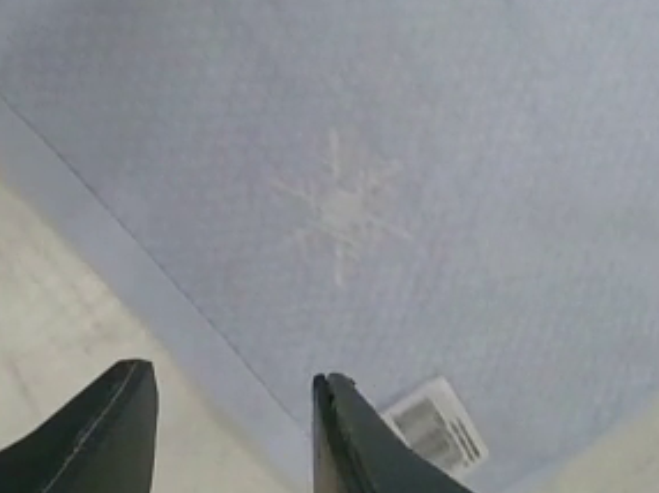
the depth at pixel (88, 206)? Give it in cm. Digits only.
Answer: 22.8
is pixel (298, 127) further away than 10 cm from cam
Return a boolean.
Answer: True
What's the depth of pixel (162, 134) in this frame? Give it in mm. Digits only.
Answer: 227
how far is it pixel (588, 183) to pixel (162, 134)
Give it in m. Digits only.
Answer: 0.119
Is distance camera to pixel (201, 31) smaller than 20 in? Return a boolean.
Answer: True
